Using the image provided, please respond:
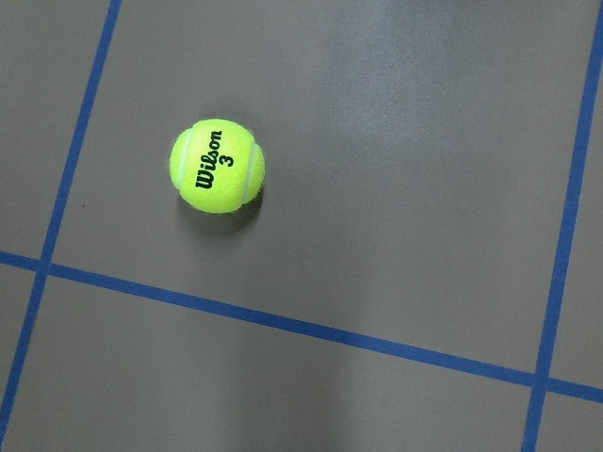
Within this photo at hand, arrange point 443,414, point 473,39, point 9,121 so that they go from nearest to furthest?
point 443,414
point 473,39
point 9,121

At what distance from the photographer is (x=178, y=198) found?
1.181 ft

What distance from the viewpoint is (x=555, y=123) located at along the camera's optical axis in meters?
0.338

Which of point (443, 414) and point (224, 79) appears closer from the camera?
point (443, 414)

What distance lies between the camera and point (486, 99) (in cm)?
34.4

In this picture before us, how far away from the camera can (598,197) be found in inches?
12.97

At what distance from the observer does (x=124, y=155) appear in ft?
1.206

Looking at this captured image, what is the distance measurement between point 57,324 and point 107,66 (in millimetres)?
224

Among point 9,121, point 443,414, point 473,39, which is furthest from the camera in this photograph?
point 9,121

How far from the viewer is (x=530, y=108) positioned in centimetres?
34.0

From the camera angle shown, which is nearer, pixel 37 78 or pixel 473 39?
pixel 473 39

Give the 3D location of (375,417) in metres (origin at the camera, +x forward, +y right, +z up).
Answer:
(0.330, 0.056, -0.147)

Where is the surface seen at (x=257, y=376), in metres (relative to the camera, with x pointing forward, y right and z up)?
(0.341, -0.035, -0.119)

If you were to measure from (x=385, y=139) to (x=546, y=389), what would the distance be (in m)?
0.224

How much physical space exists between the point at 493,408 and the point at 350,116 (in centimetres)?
24.9

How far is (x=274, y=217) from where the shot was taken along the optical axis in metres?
0.351

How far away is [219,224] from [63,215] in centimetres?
13.5

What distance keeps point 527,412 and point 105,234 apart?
0.359m

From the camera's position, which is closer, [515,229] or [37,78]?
[515,229]

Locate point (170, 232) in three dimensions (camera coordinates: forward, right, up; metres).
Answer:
(0.358, -0.108, -0.006)

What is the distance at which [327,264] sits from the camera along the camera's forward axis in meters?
0.344

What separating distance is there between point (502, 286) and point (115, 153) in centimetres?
33.1

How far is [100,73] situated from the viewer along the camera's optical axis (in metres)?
0.377
